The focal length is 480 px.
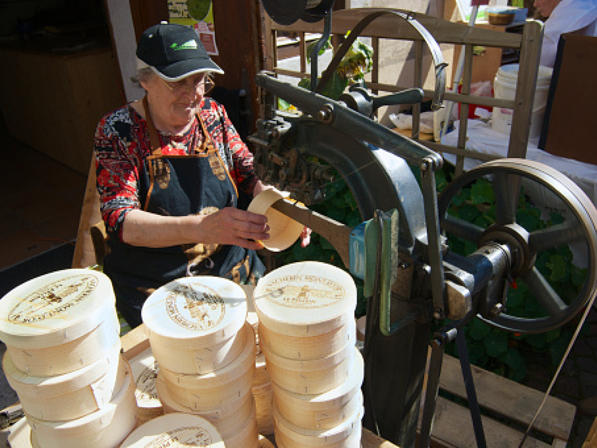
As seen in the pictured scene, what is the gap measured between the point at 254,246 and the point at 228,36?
2316 mm

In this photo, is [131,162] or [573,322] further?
[573,322]

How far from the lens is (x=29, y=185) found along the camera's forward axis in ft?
19.3

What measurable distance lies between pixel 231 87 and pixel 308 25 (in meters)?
0.89

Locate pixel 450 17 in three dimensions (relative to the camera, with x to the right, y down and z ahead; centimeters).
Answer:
(174, -236, 552)

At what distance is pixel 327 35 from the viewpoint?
4.57 feet

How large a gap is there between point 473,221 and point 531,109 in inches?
30.1

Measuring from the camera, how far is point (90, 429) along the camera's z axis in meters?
1.10

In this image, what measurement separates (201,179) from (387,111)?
3.24 m

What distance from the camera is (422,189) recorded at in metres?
1.11

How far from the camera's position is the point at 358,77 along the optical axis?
126 inches

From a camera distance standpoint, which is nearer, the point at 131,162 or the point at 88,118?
the point at 131,162

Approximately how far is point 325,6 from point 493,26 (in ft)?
14.2

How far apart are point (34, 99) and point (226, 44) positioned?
3.86m

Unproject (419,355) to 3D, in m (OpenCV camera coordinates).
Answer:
(0.36, 0.39, 1.44)

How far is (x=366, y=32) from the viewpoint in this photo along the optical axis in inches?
118

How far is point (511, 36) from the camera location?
7.70 feet

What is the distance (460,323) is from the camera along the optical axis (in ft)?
4.52

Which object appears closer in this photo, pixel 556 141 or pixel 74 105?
pixel 556 141

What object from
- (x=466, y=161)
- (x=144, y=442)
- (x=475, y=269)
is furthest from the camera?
(x=466, y=161)

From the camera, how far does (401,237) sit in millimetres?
1275

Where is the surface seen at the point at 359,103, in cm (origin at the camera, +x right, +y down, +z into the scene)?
(17, -33, 131)

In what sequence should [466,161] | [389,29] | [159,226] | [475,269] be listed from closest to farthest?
[475,269]
[159,226]
[389,29]
[466,161]
